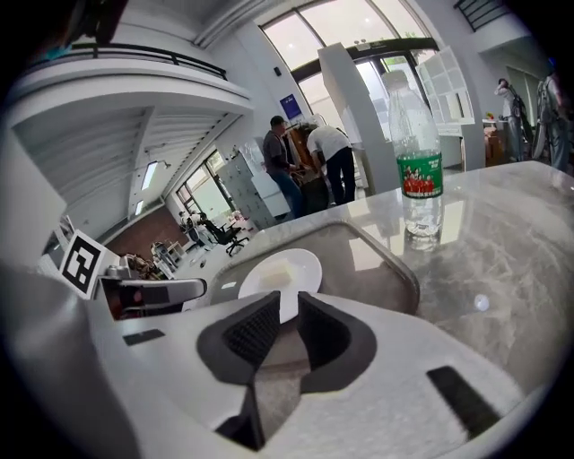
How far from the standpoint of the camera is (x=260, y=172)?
8.386 ft

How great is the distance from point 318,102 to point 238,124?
1831mm

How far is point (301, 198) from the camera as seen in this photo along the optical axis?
1.93 meters

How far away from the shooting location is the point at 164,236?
416.5cm

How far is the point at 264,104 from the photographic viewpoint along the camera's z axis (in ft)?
7.23

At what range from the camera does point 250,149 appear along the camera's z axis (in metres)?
2.39

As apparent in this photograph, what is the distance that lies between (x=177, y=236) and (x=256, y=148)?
4.97 metres

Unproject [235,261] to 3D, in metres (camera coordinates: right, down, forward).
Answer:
(-0.153, 0.108, 0.366)

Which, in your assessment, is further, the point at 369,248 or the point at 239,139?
the point at 239,139

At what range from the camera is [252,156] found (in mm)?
2446

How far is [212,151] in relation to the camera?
10.866 feet

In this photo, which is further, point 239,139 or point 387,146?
point 239,139

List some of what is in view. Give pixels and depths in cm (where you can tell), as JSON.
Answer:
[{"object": "plate", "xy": [294, 264], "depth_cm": 25.3}, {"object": "bottle", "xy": [416, 178]}]

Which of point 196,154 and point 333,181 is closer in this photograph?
point 333,181

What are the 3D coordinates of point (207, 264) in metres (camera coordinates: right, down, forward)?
(-2.014, 1.022, 2.992)

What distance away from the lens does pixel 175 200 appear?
4227mm

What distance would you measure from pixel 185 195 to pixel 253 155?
12.194 feet

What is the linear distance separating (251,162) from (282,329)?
2832 millimetres
